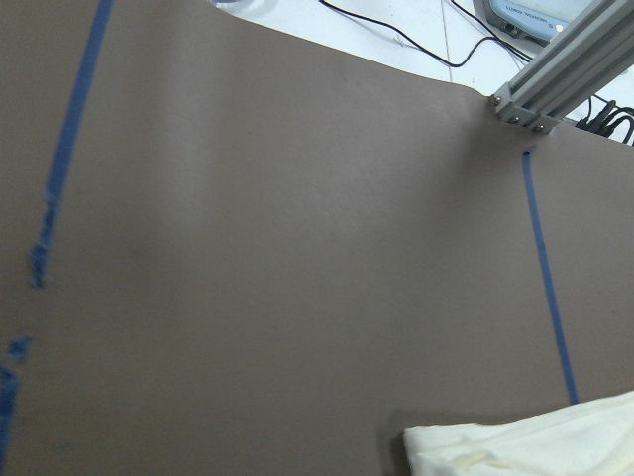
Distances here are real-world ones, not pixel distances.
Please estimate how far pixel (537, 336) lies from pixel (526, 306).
25 millimetres
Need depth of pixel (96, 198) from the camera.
297 millimetres
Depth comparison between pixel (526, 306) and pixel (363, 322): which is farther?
pixel (526, 306)
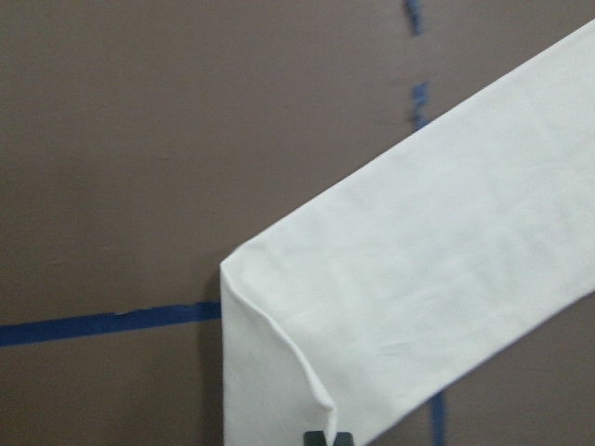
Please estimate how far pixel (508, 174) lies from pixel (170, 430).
233 millimetres
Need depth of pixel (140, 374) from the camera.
209 millimetres
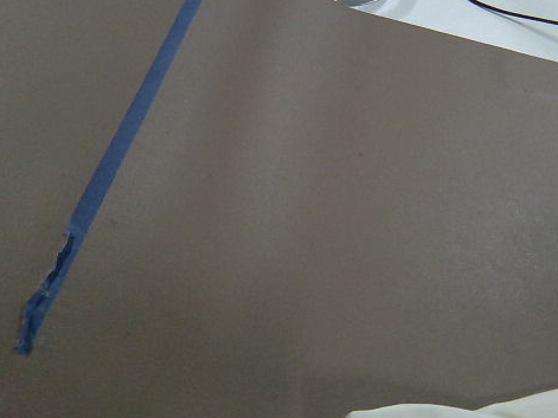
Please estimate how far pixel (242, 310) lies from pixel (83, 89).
150 millimetres
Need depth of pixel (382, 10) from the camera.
521 millimetres
